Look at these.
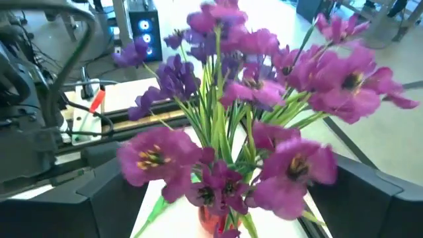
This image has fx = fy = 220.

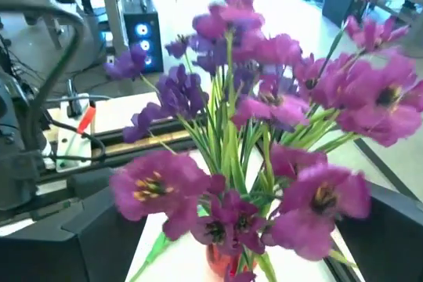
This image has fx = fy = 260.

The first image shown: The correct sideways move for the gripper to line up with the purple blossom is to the left.
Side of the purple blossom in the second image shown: left.
